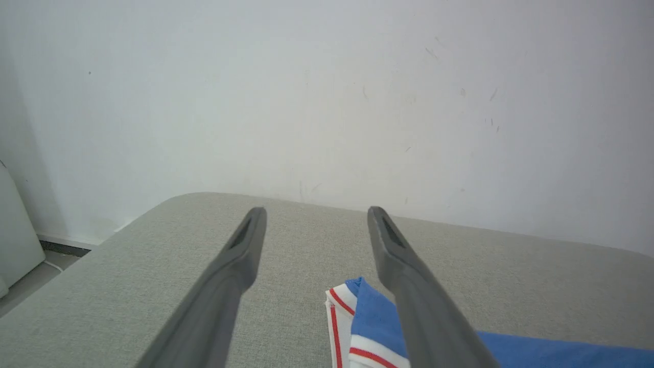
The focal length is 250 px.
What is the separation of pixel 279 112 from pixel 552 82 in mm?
580

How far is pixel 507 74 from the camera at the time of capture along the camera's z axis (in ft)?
1.65

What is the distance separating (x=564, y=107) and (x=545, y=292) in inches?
16.60

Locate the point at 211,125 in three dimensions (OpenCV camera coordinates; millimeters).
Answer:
(-276, -123, 612)

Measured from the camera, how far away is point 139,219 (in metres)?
0.44

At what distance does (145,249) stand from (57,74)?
1.953 feet

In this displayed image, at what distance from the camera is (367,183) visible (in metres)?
0.63

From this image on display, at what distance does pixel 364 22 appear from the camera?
493 mm

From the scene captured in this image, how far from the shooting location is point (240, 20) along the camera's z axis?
0.51 m

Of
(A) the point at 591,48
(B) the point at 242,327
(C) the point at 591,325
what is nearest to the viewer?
(B) the point at 242,327

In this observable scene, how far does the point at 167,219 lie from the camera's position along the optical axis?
1.426 feet

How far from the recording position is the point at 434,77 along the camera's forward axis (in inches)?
20.50

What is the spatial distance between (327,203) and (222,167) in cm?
29.0

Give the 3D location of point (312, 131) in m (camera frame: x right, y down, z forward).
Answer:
(-0.030, -0.106, 0.592)

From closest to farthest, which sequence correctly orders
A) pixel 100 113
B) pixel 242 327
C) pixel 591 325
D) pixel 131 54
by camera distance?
pixel 242 327 < pixel 591 325 < pixel 131 54 < pixel 100 113

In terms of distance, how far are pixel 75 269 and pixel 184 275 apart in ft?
0.52

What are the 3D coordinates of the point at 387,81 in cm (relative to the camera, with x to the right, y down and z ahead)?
(13.2, -20.1, 53.3)

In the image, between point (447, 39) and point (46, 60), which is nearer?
point (447, 39)

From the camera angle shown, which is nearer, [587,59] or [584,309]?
[584,309]

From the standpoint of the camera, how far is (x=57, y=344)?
21.9 cm

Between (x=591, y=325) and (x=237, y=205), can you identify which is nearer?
(x=591, y=325)

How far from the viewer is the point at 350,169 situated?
62.3cm

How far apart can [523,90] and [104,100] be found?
3.176 feet
